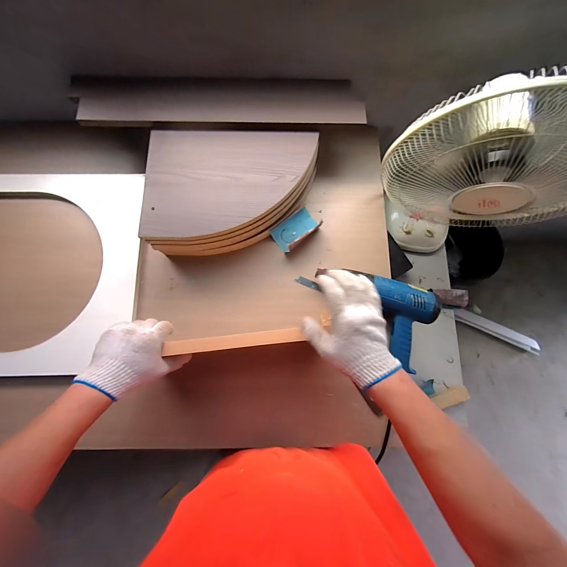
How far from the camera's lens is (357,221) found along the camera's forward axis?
0.679m

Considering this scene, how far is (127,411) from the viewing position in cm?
53.4

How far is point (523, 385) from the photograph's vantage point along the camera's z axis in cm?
137.7

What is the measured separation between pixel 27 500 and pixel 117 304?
434mm

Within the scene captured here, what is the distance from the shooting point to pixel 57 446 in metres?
0.336

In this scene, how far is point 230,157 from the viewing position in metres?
0.588

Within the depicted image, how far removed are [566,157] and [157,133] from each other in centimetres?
83.3

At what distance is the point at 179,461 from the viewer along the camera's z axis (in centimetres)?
129.1

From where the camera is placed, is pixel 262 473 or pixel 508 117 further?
pixel 508 117

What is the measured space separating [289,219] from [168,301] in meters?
0.347

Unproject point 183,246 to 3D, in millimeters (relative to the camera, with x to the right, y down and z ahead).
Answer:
(-215, -80, 573)

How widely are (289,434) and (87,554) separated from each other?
1.188 m

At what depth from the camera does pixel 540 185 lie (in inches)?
22.87

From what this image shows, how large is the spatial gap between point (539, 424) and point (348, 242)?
5.085ft

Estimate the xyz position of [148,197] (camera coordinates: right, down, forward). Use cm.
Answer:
(-28.4, -18.2, 56.2)

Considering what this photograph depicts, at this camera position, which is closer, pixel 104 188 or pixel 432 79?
pixel 432 79

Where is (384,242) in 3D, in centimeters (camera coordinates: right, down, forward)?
(25.3, -10.3, 66.4)

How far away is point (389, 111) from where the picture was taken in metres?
0.710

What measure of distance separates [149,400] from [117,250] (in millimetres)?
373

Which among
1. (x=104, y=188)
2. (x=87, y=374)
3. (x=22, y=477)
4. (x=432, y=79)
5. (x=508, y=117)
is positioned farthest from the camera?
(x=104, y=188)

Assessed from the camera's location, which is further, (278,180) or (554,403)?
(554,403)

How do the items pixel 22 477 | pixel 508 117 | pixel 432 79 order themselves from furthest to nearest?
pixel 432 79 → pixel 508 117 → pixel 22 477

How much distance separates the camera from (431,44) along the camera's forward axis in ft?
1.893
